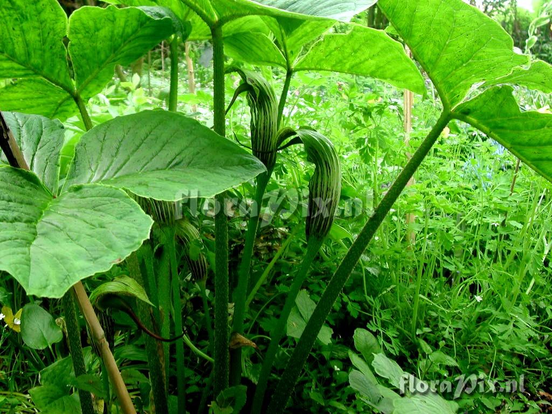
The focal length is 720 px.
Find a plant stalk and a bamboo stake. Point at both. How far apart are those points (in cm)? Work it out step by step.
Plant stalk: pixel (219, 229), depth ≈ 99.0 cm
Bamboo stake: pixel (407, 143), depth ≈ 147.8 cm
Gap across the image ≈ 38.1 cm
Depth gap = 147.8 − 99.0 = 48.8 cm
Distance = √(gap across the image² + depth gap²) = √(38.1² + 48.8²) = 61.9 cm
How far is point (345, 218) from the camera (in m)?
1.30
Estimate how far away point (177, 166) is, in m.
0.83
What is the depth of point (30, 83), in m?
0.94
